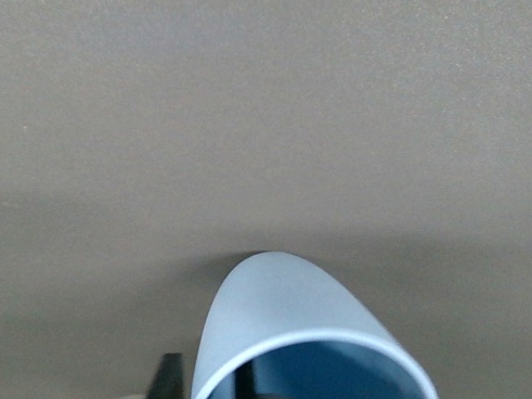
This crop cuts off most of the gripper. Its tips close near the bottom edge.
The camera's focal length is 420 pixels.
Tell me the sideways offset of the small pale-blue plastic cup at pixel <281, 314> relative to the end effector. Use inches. Right: 1.0 inches.
